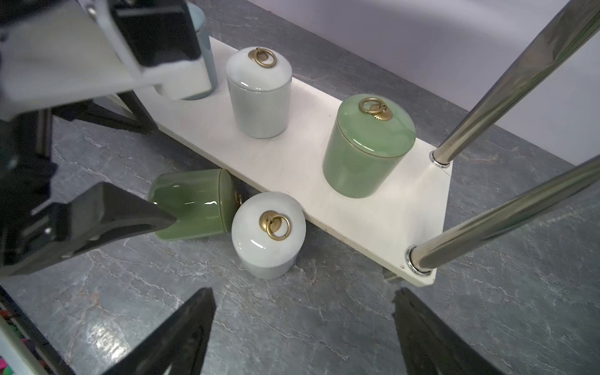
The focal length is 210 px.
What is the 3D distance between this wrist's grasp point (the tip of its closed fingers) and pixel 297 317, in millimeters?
181

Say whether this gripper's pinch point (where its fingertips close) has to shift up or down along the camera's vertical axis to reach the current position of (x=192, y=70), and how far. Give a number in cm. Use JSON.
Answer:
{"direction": "up", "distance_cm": 10.0}

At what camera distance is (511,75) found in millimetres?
216

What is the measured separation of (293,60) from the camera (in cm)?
51.4

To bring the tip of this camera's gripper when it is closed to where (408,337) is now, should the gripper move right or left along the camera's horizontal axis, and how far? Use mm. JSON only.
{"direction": "right", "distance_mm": 41}

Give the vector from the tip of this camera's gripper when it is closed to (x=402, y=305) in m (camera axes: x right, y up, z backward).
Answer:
(0.041, 0.003, 0.008)

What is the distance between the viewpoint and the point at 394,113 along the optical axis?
20.6 centimetres

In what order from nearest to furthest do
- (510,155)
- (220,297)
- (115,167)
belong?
(220,297) → (115,167) → (510,155)

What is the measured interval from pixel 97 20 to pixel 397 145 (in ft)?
0.680

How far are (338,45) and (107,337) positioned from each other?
0.689 metres

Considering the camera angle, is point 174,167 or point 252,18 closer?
point 174,167

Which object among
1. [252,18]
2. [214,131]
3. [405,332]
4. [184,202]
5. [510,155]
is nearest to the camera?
[405,332]

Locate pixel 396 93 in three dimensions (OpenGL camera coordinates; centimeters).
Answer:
(22.8, 19.9, -50.3)

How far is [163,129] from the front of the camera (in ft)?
0.933

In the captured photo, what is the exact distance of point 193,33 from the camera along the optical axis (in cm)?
10.2

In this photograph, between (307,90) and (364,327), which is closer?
(364,327)

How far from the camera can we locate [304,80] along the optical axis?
480mm

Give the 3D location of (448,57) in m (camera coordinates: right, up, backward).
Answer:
(0.330, 0.261, -0.471)

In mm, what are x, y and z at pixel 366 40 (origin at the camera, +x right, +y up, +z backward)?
(165, 338, -537)

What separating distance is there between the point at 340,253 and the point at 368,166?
0.137 metres

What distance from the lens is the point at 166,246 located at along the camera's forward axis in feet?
0.875

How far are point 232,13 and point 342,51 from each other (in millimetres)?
324

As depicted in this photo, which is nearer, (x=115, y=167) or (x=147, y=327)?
(x=147, y=327)

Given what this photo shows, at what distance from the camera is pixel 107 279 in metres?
0.240

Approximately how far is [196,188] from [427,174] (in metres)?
0.300

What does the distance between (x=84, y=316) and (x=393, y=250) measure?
338 mm

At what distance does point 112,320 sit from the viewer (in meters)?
0.223
